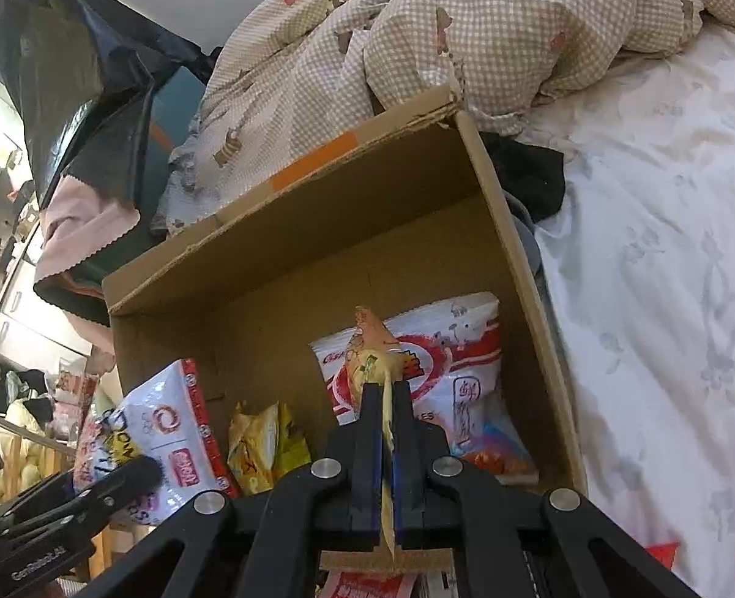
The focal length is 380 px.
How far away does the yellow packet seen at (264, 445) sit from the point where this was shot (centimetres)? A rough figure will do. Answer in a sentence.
The estimated depth of the yellow packet seen at (264, 445) from the camera is 23cm.
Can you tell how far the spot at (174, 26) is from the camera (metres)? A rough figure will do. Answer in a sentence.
The spot at (174, 26) is at a depth of 1.10m.
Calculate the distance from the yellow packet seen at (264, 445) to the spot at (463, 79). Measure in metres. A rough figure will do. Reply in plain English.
Straight-line distance, the yellow packet seen at (264, 445) to the spot at (463, 79): 0.34m.
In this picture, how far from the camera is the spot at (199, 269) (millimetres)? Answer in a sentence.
The spot at (199, 269) sits 226mm from the camera.
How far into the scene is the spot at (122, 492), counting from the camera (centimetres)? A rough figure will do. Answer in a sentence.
The spot at (122, 492) is at a depth of 14cm.
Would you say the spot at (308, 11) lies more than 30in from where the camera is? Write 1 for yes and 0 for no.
0
